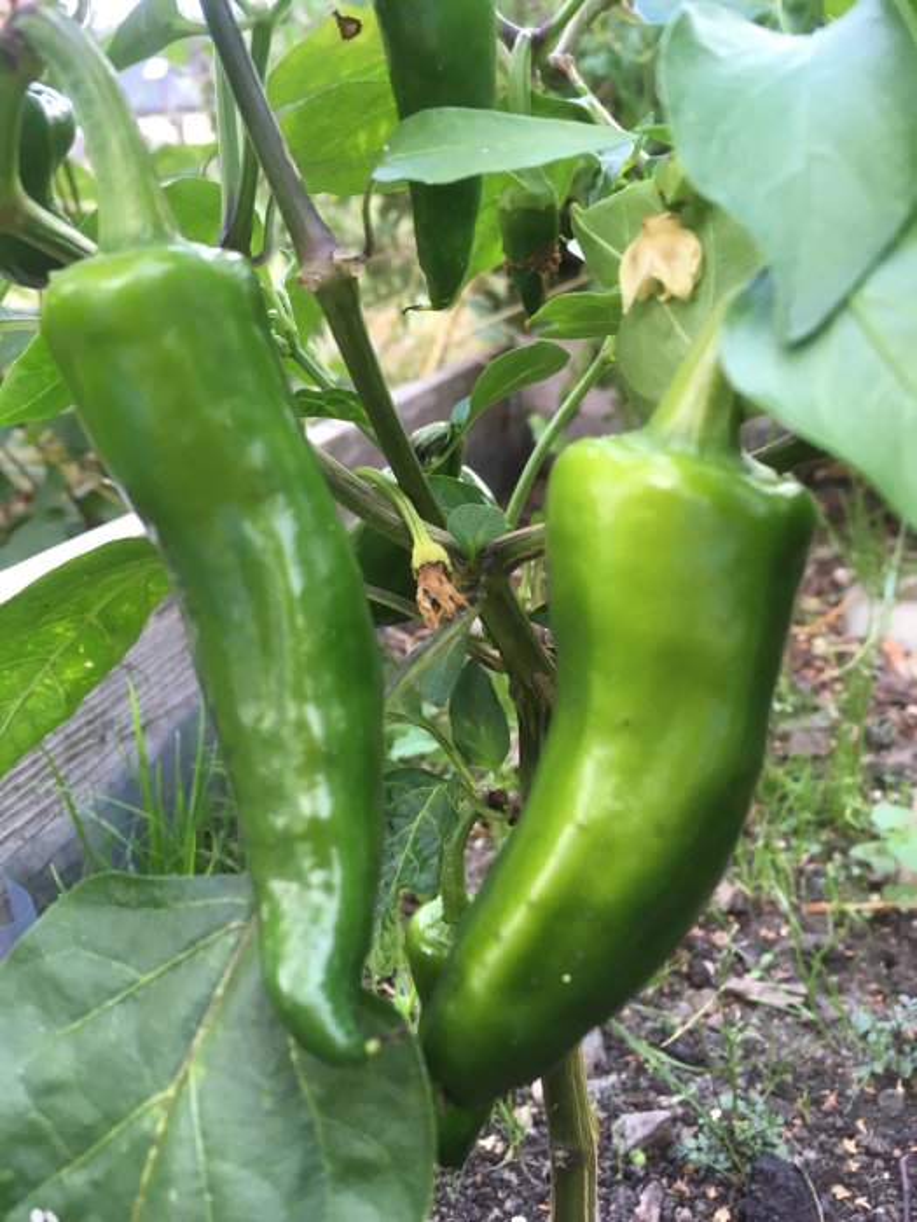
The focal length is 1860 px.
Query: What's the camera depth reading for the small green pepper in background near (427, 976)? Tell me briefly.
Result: That's 42.1 cm.
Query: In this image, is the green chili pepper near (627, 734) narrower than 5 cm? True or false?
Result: True.
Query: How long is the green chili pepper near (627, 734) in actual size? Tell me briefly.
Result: It measures roughly 12.7 cm.
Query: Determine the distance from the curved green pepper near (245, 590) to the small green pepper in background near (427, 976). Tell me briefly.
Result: Estimated: 14.2 cm.
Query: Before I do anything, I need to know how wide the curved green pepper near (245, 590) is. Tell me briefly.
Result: Around 2.9 cm across.
